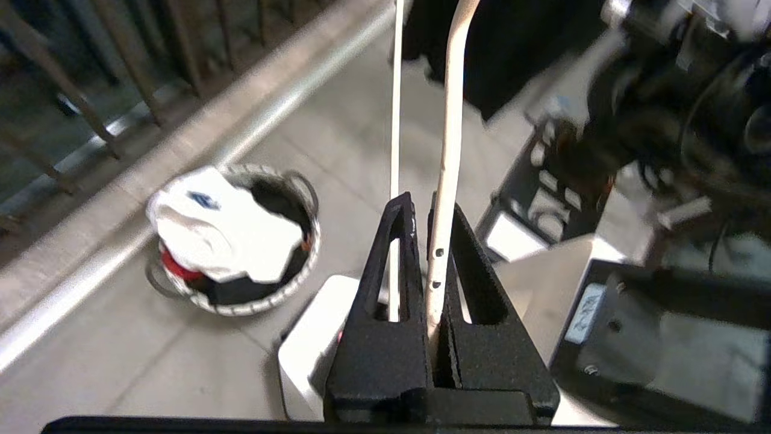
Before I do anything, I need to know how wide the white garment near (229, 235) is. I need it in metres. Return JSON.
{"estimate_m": 0.205}
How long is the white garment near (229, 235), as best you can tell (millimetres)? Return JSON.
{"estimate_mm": 314}
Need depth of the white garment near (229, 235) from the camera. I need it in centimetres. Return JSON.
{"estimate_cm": 83.2}
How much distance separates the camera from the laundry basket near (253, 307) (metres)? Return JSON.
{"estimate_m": 0.899}
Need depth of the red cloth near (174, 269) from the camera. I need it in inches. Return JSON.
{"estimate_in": 34.3}
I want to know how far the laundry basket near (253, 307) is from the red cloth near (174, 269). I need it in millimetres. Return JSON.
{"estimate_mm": 192}
